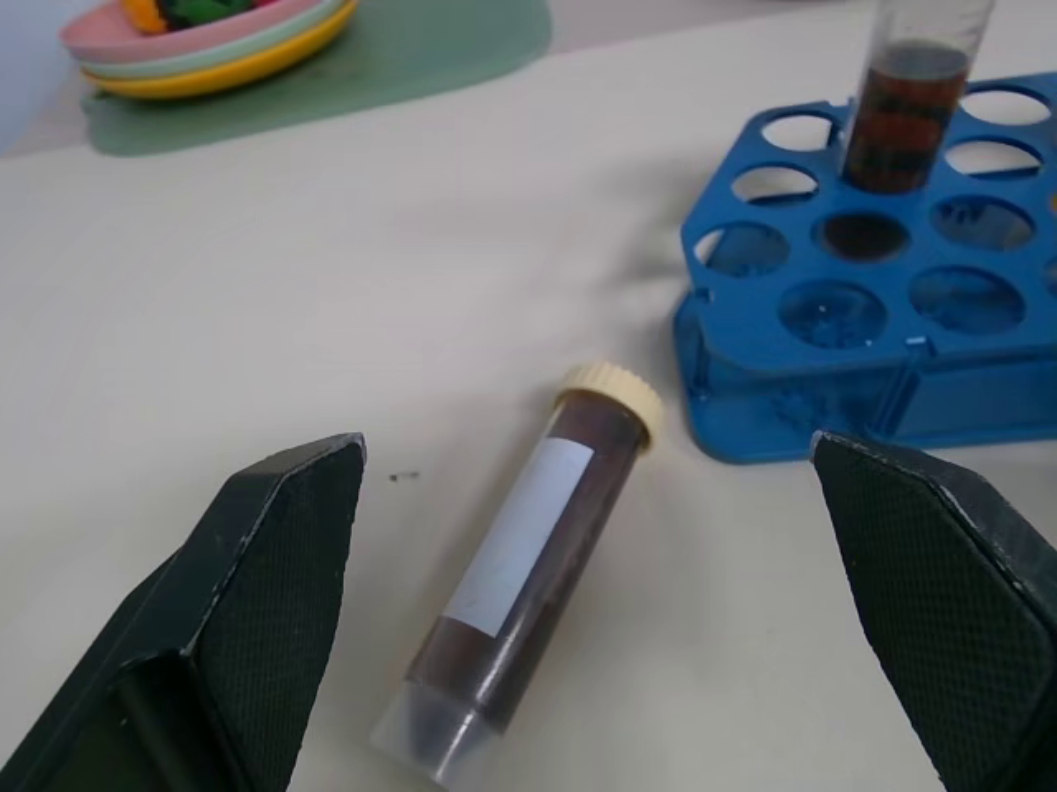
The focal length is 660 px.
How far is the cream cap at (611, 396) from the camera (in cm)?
19.7
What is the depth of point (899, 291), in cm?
18.0
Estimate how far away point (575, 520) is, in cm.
16.9
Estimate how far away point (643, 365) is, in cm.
23.0
